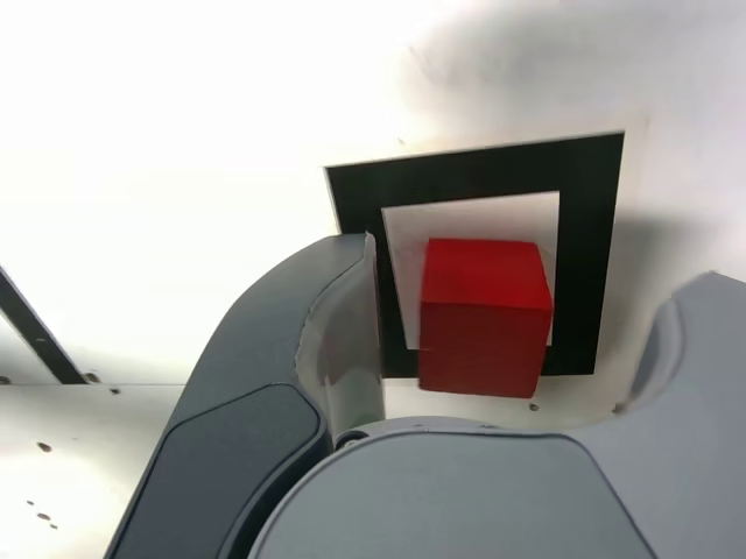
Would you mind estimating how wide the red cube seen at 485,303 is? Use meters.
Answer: Looks like 0.039 m.
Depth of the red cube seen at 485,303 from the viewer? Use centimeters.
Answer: The red cube seen at 485,303 sits about 13.8 cm away.
